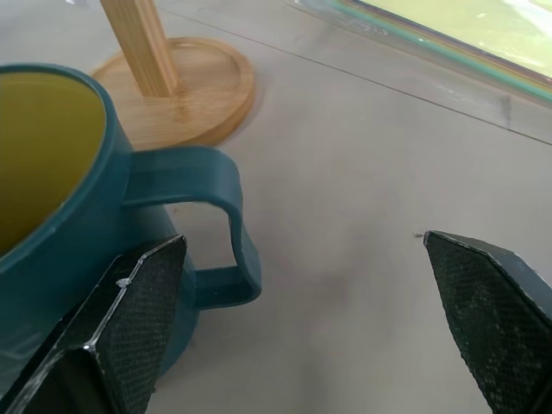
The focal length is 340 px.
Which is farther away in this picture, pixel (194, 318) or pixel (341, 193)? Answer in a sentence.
Pixel (341, 193) is deeper.
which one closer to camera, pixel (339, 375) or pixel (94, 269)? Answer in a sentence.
Pixel (94, 269) is in front.
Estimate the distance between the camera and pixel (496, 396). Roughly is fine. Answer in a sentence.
Pixel (496, 396) sits about 0.07 meters away.
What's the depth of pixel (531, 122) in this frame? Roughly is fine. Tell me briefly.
0.20 meters from the camera.
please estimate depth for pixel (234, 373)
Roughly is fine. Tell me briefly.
Roughly 0.12 meters from the viewpoint.
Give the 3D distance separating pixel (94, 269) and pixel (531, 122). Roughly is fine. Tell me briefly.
About 0.24 meters, straight-line.
